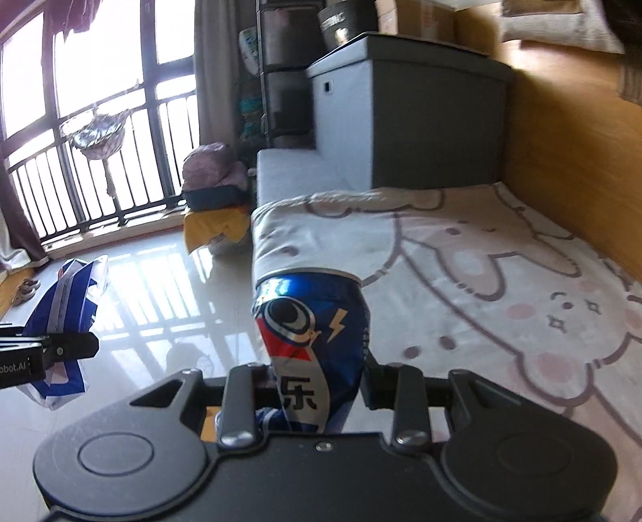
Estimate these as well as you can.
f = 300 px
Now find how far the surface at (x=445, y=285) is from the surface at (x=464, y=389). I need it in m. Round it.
0.32m
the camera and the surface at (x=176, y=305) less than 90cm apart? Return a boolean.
false
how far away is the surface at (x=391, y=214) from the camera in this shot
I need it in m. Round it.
0.56m
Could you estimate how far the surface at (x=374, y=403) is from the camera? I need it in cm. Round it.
10cm
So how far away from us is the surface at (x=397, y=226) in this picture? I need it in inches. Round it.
20in
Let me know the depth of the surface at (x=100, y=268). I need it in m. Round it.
0.17m
